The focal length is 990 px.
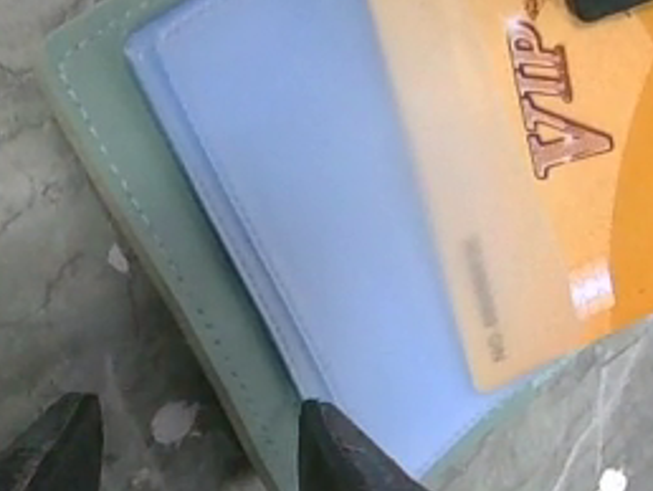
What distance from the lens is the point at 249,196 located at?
152 millimetres

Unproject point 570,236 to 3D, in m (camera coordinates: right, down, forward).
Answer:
(0.043, -0.001, 0.185)

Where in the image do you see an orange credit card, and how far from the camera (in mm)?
(537,142), 177 mm

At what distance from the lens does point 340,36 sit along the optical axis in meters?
0.158

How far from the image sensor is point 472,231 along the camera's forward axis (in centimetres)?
17.6

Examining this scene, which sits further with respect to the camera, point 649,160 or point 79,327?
point 649,160

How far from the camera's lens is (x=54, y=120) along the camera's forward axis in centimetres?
14.3

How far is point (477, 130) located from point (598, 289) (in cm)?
4.1

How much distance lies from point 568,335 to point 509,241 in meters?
0.024

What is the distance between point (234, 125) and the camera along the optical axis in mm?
148

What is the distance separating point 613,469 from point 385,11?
115mm

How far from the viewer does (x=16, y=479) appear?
103 mm

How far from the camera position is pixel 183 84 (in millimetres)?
143

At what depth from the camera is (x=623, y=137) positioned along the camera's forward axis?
18.3 cm

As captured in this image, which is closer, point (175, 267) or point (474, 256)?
point (175, 267)

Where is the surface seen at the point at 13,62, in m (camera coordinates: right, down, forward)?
(-0.045, -0.026, 0.139)

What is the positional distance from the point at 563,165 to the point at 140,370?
8.2 cm

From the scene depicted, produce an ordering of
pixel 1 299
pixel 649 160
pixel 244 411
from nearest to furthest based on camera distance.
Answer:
1. pixel 1 299
2. pixel 244 411
3. pixel 649 160
